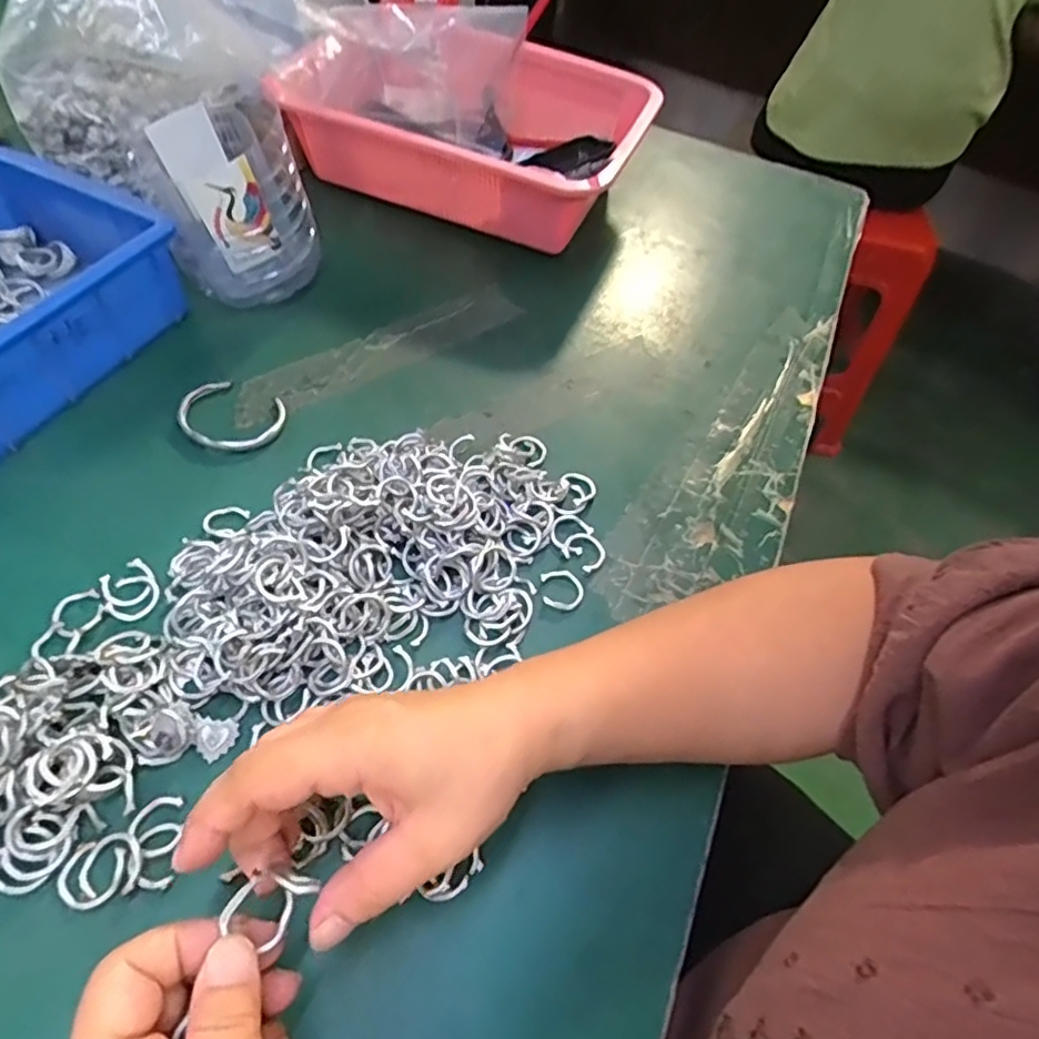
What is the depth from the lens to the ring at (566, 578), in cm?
37.8
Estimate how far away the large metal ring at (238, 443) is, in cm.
42.8
